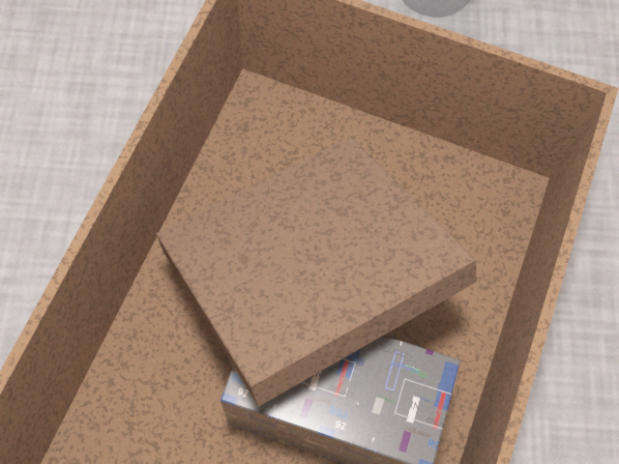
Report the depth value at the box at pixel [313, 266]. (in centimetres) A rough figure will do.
47 cm.
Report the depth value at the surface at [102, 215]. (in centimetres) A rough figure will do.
47 cm.
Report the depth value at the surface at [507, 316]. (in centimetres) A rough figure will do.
57 cm.
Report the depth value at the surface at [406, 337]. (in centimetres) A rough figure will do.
56 cm.
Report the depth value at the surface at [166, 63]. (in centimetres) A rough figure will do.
65 cm.
